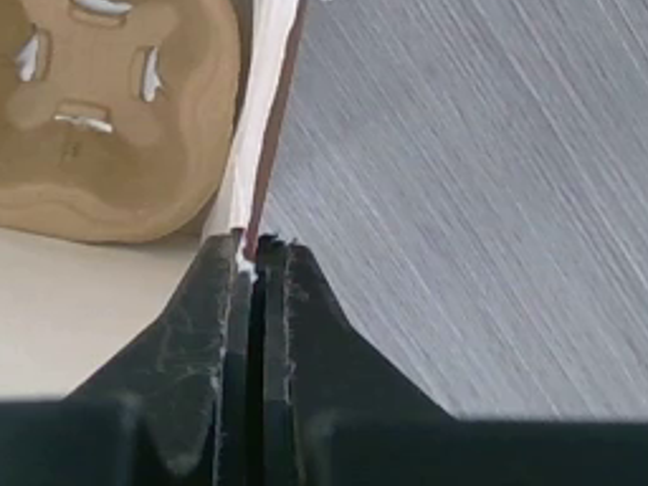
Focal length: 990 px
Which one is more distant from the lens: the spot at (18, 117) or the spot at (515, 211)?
The spot at (515, 211).
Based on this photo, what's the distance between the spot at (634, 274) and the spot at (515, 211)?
6.5 centimeters.
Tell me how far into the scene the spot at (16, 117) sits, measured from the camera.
33.5 centimeters.
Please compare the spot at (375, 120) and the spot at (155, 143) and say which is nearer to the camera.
The spot at (155, 143).
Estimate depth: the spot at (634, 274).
45.2 centimeters.
